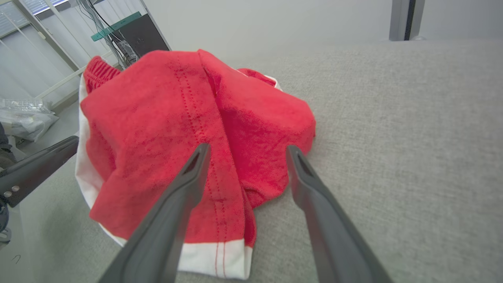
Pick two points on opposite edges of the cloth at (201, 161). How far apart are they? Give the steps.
Real span ≈ 13.8 cm
Endpoints: (81, 104), (274, 197)
Span in the image = sqrt((274 - 81)^2 + (197 - 104)^2) = 214 px
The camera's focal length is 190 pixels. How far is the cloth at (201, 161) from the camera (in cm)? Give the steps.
Distance = focal length * real span / span in the image = 190 * 13.8 / 214 = 12.3 cm
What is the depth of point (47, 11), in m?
1.84
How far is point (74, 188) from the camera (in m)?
0.24
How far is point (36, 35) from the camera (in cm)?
191.6
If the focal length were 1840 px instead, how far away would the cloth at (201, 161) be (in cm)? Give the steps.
Distance = focal length * real span / span in the image = 1840 * 13.8 / 214 = 118.7 cm
